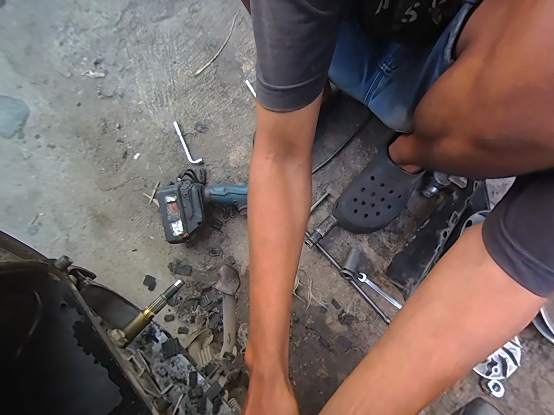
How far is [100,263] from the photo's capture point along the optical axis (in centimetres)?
55.1

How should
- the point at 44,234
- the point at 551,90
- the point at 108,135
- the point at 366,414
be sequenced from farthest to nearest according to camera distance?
the point at 108,135 > the point at 44,234 > the point at 366,414 > the point at 551,90

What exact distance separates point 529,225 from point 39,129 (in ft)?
3.050

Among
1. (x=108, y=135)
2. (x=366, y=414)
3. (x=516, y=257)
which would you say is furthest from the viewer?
(x=108, y=135)

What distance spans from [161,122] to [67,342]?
1.730 ft

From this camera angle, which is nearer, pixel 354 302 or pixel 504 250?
pixel 504 250

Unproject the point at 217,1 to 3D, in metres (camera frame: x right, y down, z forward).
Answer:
(-0.158, -0.544, 0.686)

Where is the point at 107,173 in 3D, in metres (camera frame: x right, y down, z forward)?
(-0.395, -0.079, 0.606)

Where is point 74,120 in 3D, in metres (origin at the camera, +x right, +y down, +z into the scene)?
(-0.499, -0.215, 0.641)

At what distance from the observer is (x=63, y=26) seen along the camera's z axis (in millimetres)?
680

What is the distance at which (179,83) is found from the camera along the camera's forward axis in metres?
0.636

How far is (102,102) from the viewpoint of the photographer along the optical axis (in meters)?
0.646

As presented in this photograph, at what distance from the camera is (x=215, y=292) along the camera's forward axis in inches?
20.86

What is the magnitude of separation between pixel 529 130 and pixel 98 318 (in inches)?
13.10

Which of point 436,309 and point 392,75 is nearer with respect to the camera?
point 436,309

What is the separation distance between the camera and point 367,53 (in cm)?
39.6

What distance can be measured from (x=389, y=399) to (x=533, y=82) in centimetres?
27.1

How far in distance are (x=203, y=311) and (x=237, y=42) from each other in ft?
2.114

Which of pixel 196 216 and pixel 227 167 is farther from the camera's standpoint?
pixel 227 167

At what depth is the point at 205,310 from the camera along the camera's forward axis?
0.512m

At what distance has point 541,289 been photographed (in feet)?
0.708

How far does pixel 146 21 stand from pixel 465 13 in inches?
29.89

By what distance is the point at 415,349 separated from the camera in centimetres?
24.9
